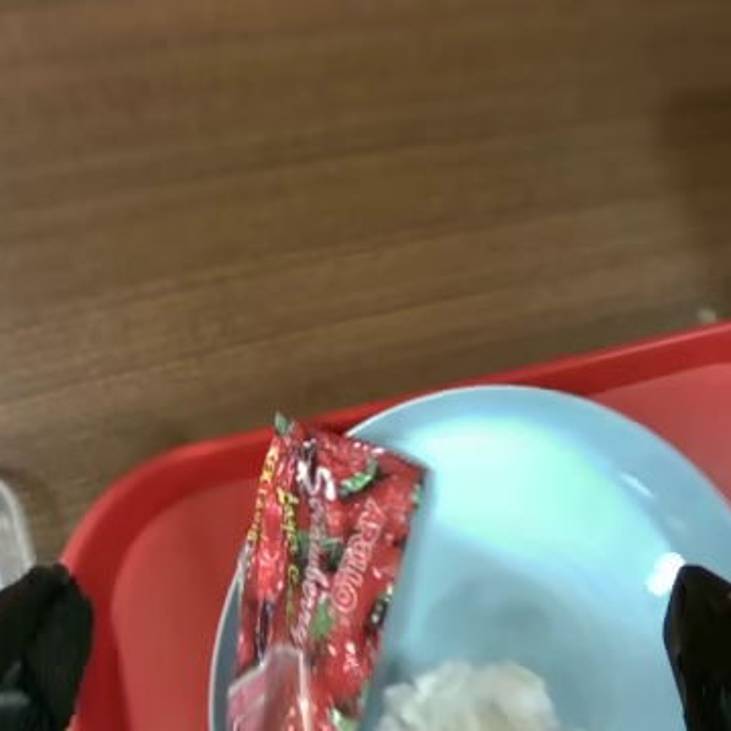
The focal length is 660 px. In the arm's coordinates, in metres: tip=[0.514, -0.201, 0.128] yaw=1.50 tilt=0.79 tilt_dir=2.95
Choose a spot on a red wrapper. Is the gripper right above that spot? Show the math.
Red wrapper: pixel (327, 549)
Where the gripper would land: (331, 594)
Gap right in the picture: about -0.001 m
Gap up in the picture: about 0.013 m
Picture right, in the arm's axes = (cos(yaw), sin(yaw)) = (cos(1.50), sin(1.50)) = (0.071, 0.997)
Picture up, in the arm's axes = (-sin(yaw), cos(yaw)) = (-0.997, 0.071)
Move = gap right * picture right + gap up * picture up = -0.001 * (0.071, 0.997) + 0.013 * (-0.997, 0.071) = (-0.013, 0.000) m
Target = tip + move = (0.514, -0.201) + (-0.013, 0.000) = (0.501, -0.201) m
Length of the move = sqrt((-0.013)^2 + 0.000^2) = 0.013 m
Lined up (within 0.02 m)? 0.013 < 0.02, so yes
